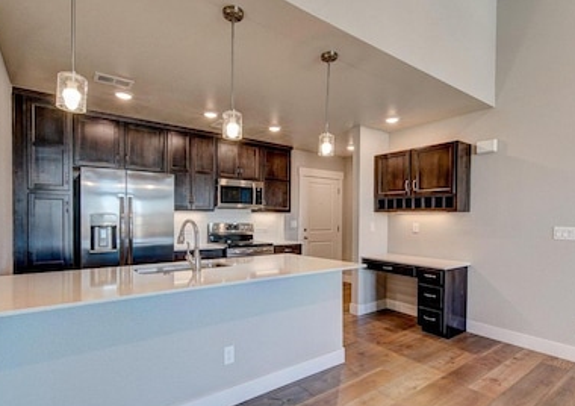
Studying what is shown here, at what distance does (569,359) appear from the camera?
2982 mm

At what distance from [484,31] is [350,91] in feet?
5.00

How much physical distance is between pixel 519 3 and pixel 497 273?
2.69 metres

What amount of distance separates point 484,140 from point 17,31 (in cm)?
418

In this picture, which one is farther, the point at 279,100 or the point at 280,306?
the point at 279,100

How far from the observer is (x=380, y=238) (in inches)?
185

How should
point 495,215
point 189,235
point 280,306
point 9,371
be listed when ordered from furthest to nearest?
point 189,235 → point 495,215 → point 280,306 → point 9,371

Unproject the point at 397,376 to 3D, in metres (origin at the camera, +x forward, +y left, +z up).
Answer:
(2.66, -0.90, -1.42)

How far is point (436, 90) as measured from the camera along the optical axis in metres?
3.33

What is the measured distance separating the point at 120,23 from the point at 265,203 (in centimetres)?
353

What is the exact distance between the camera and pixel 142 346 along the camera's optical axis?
1.94 metres

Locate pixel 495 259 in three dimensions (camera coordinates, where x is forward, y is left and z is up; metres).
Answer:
(3.63, -2.23, -0.63)

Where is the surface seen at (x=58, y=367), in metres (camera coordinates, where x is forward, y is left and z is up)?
(1.69, 1.15, -0.84)

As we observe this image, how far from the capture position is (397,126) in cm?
462

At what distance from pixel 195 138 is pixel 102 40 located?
238 centimetres

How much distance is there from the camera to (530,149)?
11.3 ft

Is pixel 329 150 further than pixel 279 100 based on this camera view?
No

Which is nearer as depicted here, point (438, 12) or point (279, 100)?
point (438, 12)

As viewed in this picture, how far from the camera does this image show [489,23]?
146 inches

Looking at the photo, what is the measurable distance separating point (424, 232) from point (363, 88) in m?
2.01

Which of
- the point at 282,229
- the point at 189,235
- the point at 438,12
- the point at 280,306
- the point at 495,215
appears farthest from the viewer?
the point at 282,229

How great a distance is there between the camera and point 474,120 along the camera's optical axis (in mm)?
3930

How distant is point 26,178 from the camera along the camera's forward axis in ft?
12.1
